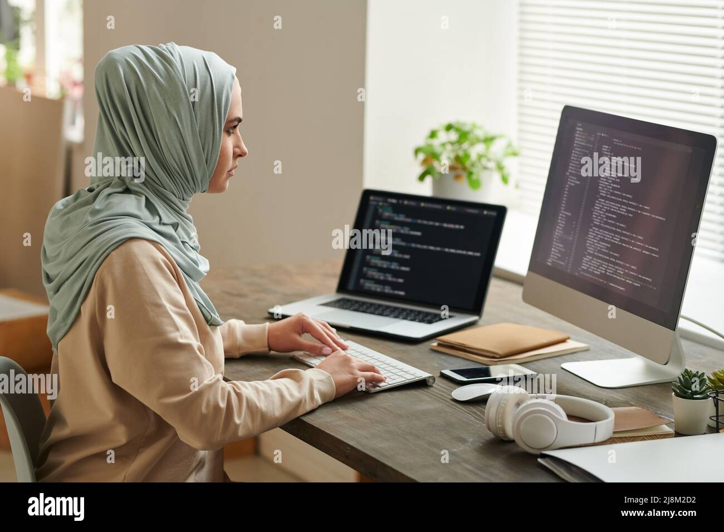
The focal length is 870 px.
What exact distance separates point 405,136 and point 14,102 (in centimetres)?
175

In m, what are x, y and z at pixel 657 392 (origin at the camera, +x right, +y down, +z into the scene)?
(0.52, 0.22, 1.52)

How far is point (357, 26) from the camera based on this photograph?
8.36 feet

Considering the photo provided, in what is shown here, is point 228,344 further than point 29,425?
Yes

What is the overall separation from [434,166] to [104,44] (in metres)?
1.52

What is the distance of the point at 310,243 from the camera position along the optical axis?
2826 mm

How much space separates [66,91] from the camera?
3.92 metres

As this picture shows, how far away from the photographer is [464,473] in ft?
3.87

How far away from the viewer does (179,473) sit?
1377 mm

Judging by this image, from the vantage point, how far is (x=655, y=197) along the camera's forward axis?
1500 mm

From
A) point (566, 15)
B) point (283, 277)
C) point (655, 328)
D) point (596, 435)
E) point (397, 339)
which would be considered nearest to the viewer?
point (596, 435)

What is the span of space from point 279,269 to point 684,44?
126 centimetres

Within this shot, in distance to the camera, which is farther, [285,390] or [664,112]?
[664,112]

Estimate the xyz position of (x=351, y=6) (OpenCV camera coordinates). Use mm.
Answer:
(-32, -765, 2549)

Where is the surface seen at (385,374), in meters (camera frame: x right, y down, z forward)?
(0.04, 0.19, 1.52)

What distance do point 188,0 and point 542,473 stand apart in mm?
2260

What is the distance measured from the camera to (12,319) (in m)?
2.76

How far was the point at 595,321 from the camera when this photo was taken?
1622 mm

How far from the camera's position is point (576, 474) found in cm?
115

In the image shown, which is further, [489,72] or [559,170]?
[489,72]

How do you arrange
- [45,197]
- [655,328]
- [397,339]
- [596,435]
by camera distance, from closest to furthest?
[596,435], [655,328], [397,339], [45,197]

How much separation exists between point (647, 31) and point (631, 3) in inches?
4.2

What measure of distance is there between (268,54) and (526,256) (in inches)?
41.5
